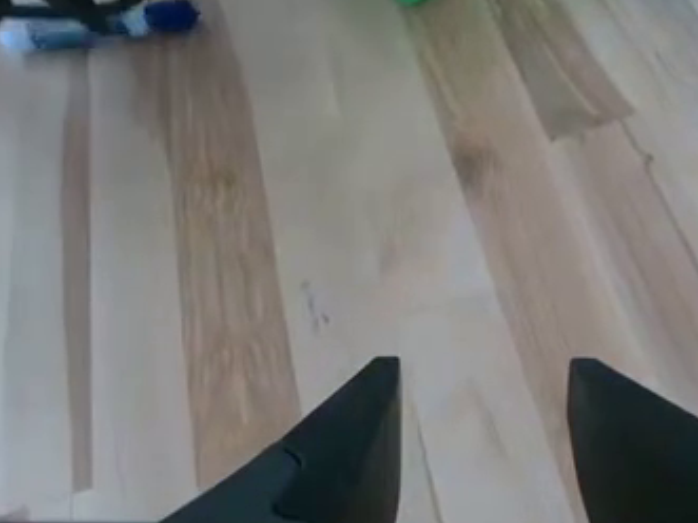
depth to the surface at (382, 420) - 8.2 cm
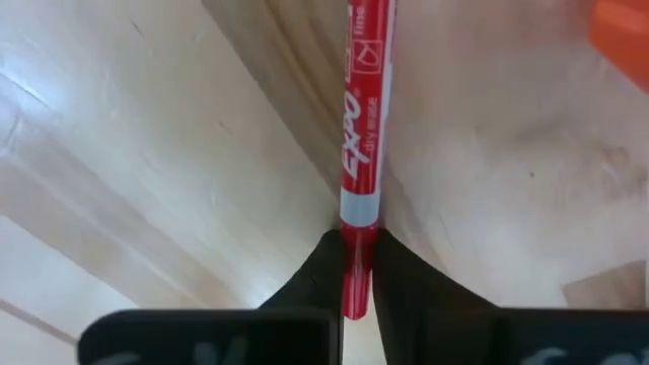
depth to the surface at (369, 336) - 13.8 cm
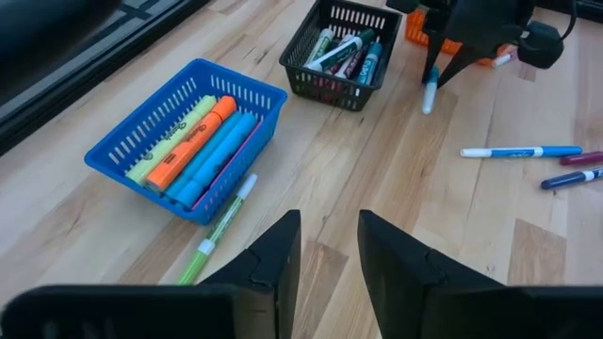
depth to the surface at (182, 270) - 25.6 cm
